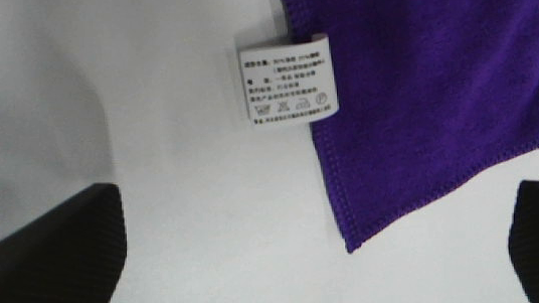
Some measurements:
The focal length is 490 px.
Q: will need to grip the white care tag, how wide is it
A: The white care tag: about 3 cm.
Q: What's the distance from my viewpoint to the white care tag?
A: It's about 15 cm away.
